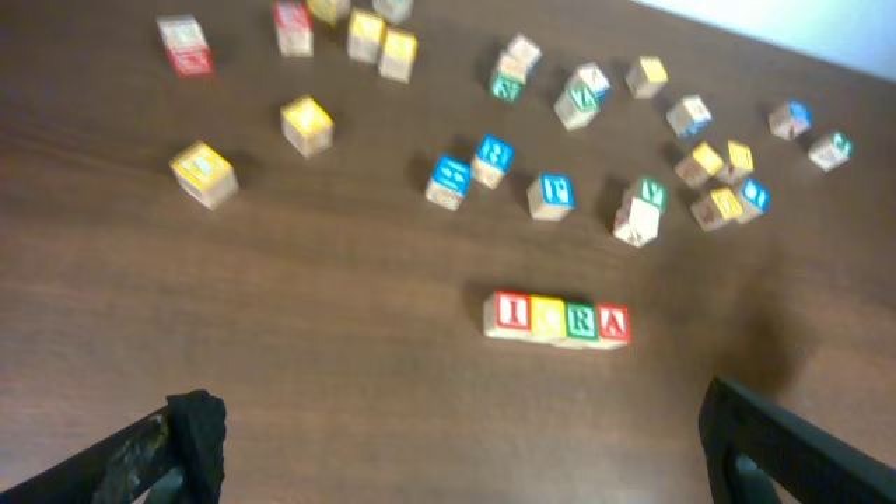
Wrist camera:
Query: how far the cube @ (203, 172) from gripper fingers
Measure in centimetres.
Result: roughly 32.1cm
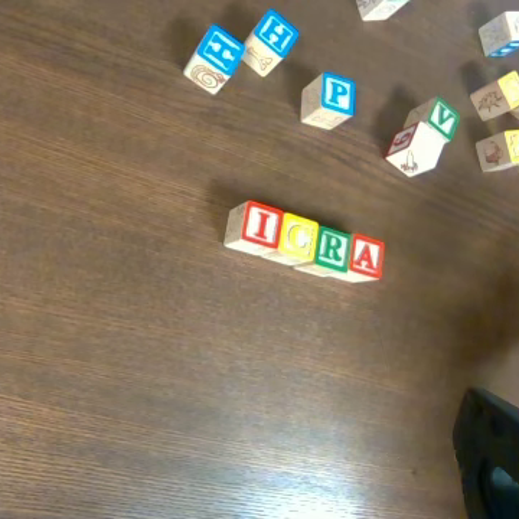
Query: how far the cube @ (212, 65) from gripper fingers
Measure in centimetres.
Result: roughly 29.5cm
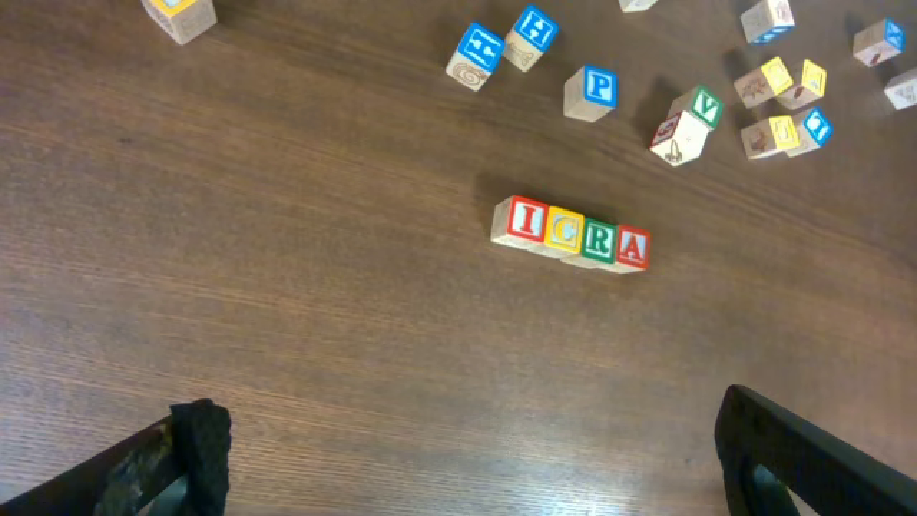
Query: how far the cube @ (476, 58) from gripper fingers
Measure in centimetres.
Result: roughly 29.9cm
